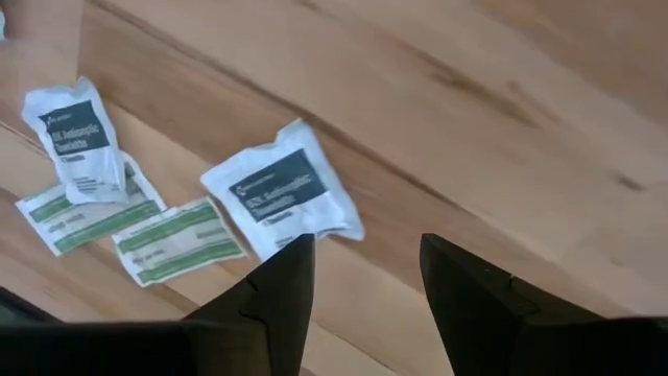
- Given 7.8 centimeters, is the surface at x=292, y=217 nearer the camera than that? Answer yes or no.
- No.
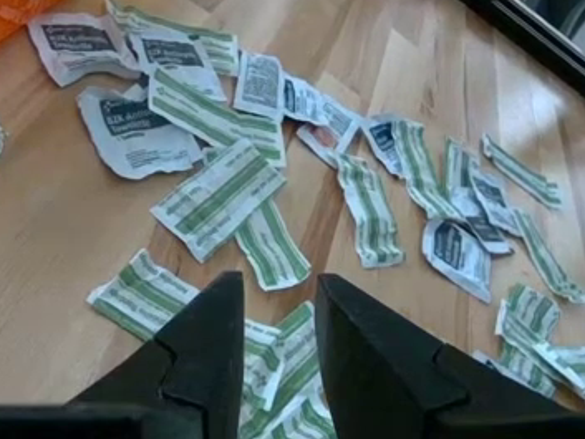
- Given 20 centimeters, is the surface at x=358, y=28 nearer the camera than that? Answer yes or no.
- No.
